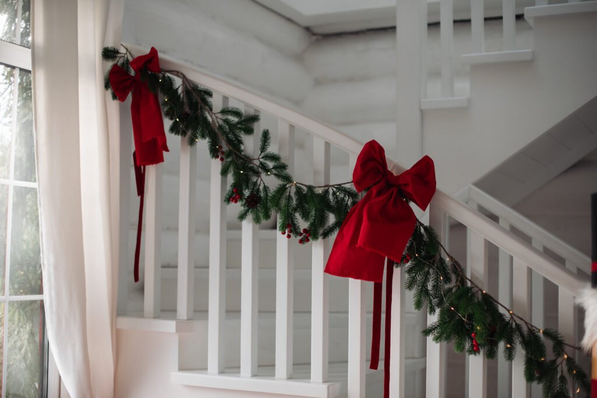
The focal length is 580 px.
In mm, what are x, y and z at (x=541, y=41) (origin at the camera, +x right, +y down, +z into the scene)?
(1053, -685, 2521)

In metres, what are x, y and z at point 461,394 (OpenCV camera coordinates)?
(0.92, 1.10, 3.28)

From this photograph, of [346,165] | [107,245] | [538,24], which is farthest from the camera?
[346,165]

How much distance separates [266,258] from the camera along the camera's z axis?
2.68 metres

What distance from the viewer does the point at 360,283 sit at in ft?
5.69

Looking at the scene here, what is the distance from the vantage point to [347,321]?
7.71 ft

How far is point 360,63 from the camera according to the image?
4.08 meters

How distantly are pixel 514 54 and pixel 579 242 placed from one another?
128cm

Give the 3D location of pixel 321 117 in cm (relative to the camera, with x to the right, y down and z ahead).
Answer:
(16, -58, 412)

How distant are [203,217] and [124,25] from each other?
0.99 metres

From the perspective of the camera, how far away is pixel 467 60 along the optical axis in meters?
2.62

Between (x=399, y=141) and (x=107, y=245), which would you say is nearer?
(x=107, y=245)

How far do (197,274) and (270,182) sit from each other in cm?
106

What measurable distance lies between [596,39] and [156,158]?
73.3 inches

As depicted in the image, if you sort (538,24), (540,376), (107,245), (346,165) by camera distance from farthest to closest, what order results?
(346,165), (538,24), (107,245), (540,376)

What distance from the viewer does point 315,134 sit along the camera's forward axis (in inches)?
71.5

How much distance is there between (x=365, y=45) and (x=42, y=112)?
107 inches

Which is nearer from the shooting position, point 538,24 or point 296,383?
point 296,383

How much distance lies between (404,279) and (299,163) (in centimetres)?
230

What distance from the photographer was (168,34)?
2.83 metres

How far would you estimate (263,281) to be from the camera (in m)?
2.45

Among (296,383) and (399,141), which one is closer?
(296,383)

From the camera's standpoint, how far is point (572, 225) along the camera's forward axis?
3.27m
